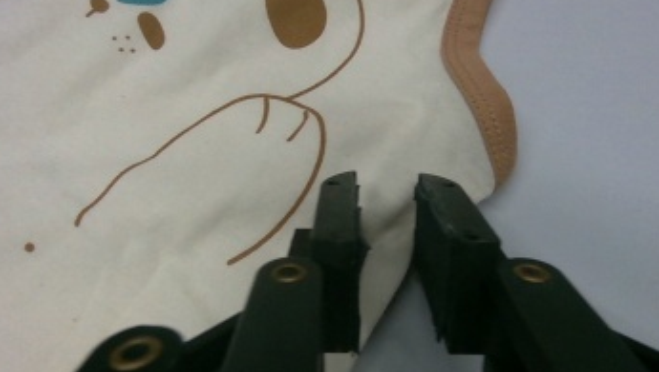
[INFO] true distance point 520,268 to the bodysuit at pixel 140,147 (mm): 98
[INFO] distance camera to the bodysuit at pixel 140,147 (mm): 114
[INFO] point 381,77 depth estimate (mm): 121
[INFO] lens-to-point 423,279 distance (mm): 86
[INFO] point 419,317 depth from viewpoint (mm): 99
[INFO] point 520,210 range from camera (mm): 114
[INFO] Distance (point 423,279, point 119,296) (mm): 68
